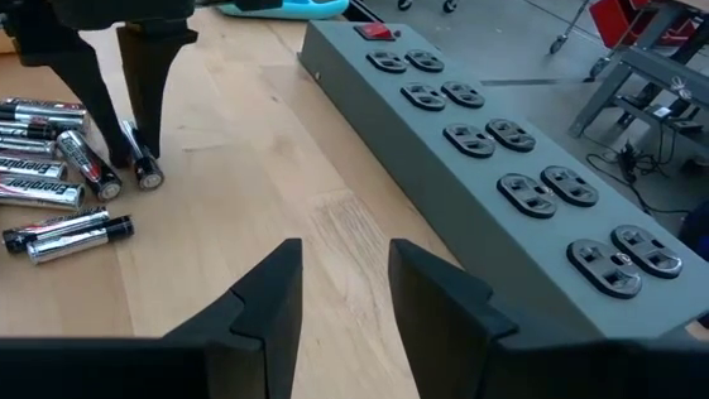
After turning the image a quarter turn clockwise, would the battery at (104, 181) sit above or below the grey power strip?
above

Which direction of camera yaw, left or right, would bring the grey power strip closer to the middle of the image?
right

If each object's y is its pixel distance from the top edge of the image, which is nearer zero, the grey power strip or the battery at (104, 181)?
the battery

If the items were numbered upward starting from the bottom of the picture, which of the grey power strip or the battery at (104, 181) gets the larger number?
the battery

